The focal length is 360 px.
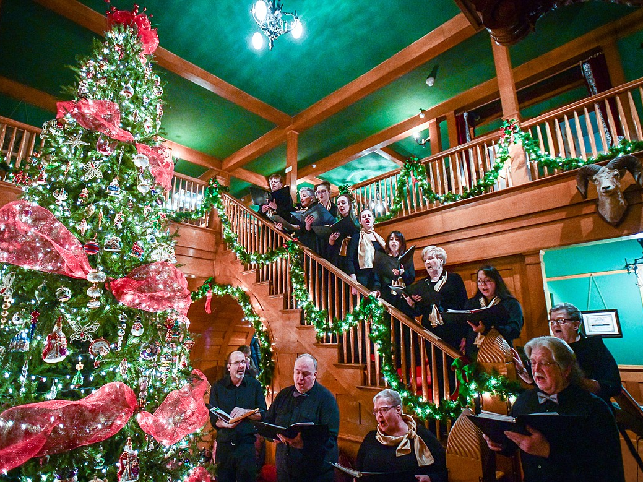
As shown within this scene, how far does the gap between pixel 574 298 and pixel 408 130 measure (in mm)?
5195

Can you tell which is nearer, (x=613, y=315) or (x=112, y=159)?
(x=112, y=159)

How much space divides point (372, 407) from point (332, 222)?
267 centimetres

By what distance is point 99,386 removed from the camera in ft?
6.47

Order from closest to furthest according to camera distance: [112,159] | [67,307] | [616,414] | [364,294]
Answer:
[67,307] → [112,159] → [616,414] → [364,294]

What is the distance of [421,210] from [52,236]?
5.50 meters

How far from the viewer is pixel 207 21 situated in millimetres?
6191

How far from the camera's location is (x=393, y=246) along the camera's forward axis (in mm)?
4693

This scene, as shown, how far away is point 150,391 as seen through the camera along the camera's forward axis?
2101 millimetres

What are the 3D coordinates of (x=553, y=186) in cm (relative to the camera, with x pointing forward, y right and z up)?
(507, 314, 74)

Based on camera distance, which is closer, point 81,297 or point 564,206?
point 81,297

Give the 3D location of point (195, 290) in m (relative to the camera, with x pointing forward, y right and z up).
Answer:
(6.91, -2.45, -0.96)

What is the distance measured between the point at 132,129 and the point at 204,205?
4609 millimetres

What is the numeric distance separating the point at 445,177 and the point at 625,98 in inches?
126

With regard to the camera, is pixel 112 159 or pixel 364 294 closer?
pixel 112 159

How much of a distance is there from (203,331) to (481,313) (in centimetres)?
696

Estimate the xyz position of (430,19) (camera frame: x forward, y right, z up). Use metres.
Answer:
(6.35, 1.87, 3.83)

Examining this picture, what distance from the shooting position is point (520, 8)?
1448 millimetres

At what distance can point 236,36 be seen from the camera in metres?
6.57

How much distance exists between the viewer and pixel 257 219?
617 cm

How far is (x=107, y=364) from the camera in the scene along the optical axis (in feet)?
6.54

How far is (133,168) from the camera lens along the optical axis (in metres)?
2.46

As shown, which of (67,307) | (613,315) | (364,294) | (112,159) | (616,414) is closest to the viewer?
(67,307)
